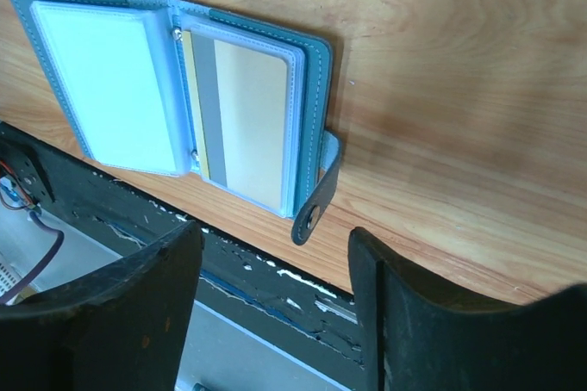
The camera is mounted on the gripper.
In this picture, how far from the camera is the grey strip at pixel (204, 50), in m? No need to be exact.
0.16 m
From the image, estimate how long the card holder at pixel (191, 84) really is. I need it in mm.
166 mm
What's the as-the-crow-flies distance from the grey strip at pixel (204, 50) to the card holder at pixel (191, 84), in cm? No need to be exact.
2 cm
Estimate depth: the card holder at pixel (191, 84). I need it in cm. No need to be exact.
18 cm
